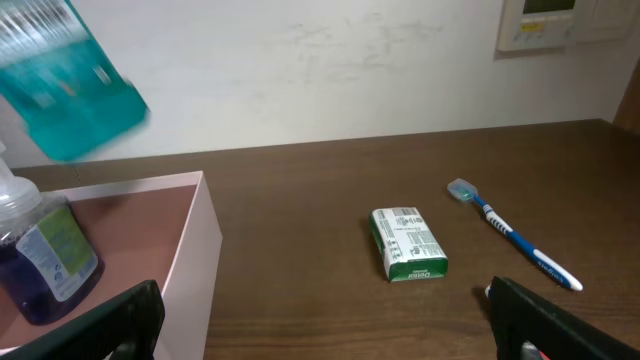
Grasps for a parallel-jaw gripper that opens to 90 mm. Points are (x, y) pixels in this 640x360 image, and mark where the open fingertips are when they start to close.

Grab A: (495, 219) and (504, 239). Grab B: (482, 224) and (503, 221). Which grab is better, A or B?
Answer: B

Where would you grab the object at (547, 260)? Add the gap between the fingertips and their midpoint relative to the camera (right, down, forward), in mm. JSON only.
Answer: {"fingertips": [[487, 234], [511, 224]], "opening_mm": 37, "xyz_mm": [206, 57, 365]}

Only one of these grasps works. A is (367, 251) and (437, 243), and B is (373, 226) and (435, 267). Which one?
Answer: A

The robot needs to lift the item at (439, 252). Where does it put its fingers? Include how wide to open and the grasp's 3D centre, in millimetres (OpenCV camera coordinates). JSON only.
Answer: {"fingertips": [[361, 244], [443, 246]], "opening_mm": 86, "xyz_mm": [91, 72, 348]}

